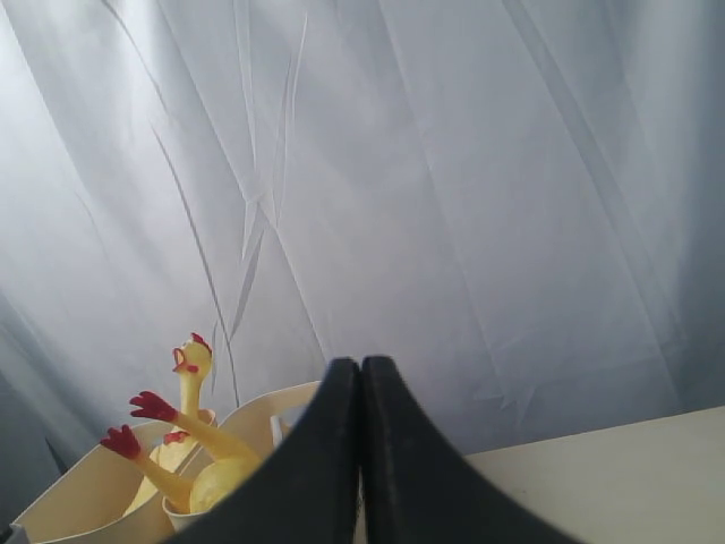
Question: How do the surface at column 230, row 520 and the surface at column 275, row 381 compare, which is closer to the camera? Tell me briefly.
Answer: That would be the surface at column 230, row 520.

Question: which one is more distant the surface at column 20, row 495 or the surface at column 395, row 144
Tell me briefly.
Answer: Looks like the surface at column 20, row 495.

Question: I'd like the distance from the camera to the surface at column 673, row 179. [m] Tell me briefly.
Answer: Somewhere near 0.727 meters.

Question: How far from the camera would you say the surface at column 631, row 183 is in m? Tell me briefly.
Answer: About 0.738 meters.

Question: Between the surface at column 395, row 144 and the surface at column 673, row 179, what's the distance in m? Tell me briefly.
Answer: It comes to 0.362 meters.

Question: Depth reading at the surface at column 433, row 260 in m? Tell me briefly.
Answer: 0.805 meters, roughly.

